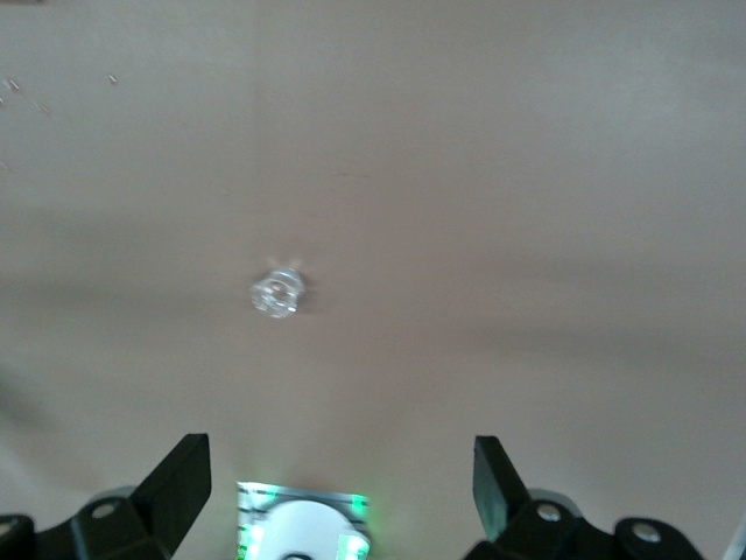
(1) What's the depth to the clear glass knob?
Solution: 58.9 centimeters.
